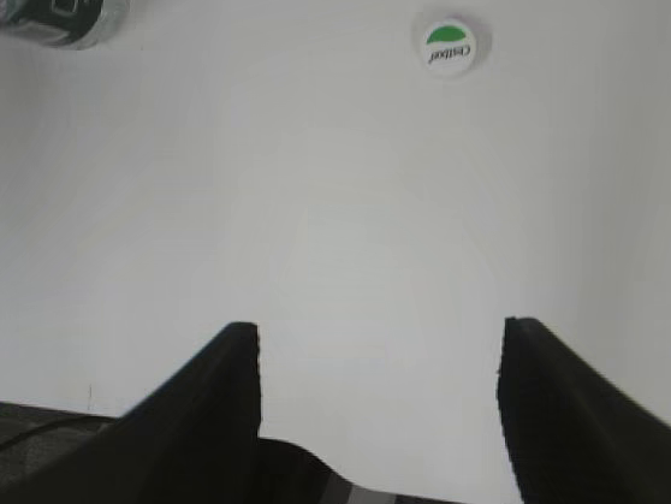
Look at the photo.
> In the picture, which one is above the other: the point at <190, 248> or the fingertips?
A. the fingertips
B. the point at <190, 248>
B
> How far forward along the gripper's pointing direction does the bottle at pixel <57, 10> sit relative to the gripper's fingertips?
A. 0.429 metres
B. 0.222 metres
B
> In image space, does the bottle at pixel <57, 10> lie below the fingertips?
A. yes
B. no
B
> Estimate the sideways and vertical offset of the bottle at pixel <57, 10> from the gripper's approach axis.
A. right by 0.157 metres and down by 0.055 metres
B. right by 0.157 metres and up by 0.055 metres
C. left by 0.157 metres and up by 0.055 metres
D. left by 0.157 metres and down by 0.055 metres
C
